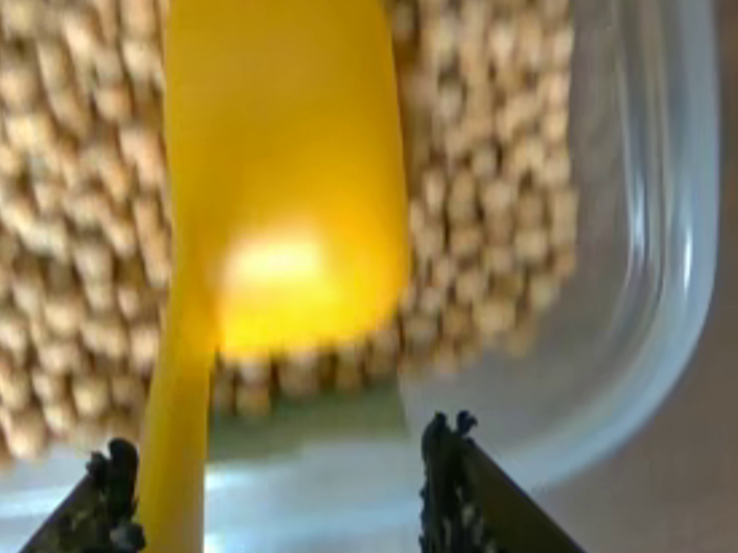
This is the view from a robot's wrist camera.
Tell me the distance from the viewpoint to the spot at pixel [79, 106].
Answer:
13.6 cm, roughly.
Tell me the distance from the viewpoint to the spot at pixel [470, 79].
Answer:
15.2 cm, roughly.
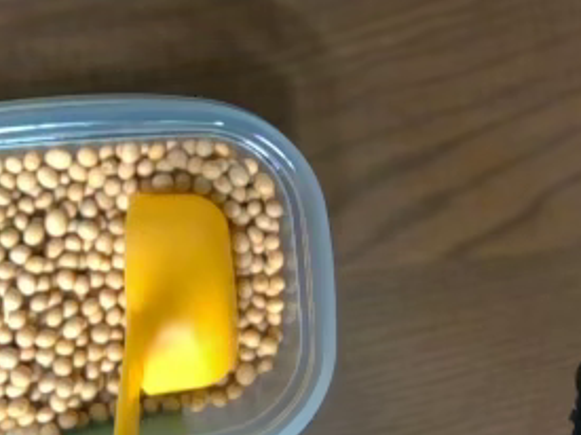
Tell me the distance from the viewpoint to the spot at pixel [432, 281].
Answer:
31.1 cm, roughly.
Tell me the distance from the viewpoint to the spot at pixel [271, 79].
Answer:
28.6 cm, roughly.
